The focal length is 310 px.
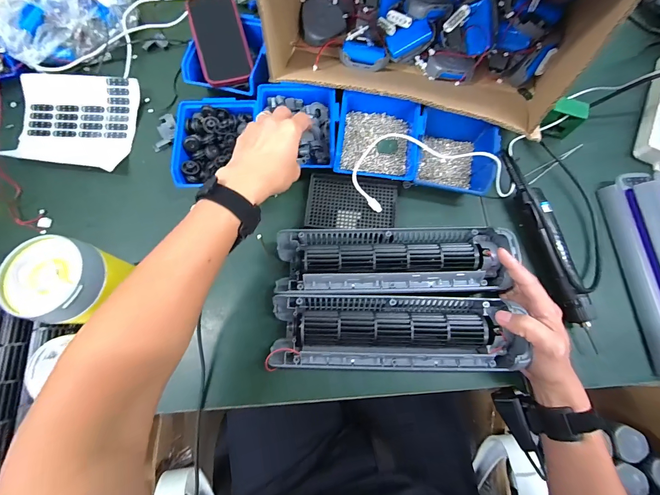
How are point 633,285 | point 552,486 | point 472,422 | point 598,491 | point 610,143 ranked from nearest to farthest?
point 598,491 → point 552,486 → point 633,285 → point 610,143 → point 472,422

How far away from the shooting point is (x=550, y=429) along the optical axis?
0.373 m

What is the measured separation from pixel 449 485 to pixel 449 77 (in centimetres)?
63.7

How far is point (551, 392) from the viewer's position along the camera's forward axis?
36.8cm

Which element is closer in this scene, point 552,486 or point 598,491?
point 598,491

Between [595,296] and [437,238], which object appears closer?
[437,238]

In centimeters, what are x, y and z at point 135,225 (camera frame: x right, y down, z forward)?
(-32.4, -3.6, 51.3)

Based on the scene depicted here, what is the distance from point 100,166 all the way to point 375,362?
1.666 feet

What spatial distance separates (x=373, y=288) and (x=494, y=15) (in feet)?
1.472

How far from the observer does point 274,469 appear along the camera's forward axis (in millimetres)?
493

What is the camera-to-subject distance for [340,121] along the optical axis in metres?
0.451

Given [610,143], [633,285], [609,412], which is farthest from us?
[609,412]

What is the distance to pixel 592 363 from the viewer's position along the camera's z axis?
0.475 m

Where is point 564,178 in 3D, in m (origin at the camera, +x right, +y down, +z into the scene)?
(0.377, -0.111, 0.496)

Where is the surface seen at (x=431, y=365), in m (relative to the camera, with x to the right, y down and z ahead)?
(0.122, 0.142, 0.371)

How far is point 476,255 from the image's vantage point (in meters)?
0.402

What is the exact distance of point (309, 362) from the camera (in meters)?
0.369

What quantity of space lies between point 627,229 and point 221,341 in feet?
2.042

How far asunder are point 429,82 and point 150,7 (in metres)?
0.563

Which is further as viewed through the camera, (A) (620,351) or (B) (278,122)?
(A) (620,351)

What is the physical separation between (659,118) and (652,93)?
0.062 metres

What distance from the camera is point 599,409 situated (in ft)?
3.226

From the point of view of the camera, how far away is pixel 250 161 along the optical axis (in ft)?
1.082
